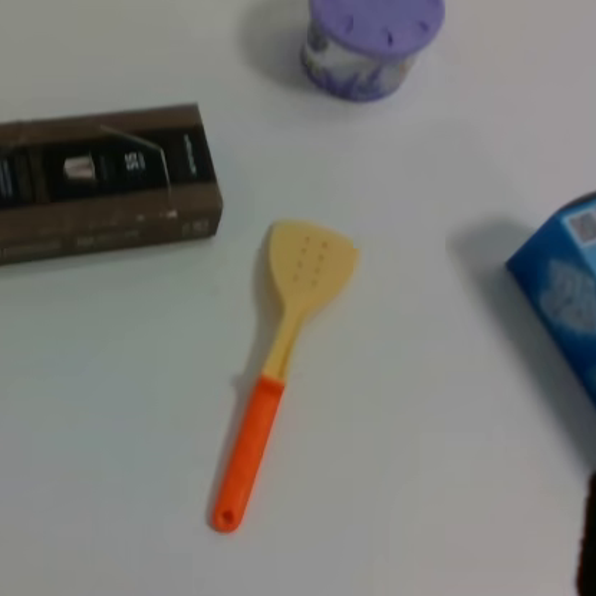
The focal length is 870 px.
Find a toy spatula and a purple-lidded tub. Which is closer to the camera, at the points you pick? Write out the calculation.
Toy spatula: pixel (280, 369), depth: about 44.3 cm
Purple-lidded tub: pixel (371, 29), depth: about 48.9 cm
Compare the depths: 44.3 < 48.9
Closer: toy spatula
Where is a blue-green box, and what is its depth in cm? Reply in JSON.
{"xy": [586, 310], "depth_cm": 44.3}
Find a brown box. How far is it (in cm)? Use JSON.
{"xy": [66, 185], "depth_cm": 44.5}
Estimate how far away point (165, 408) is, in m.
0.438
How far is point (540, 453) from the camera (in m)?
0.447
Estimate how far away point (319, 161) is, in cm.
51.2
